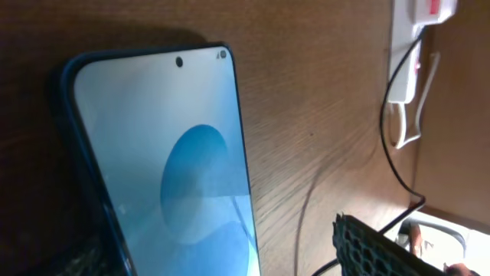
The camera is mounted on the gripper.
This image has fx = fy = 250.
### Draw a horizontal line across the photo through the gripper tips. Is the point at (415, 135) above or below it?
above

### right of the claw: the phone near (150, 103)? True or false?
false

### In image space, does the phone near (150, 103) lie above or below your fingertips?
above

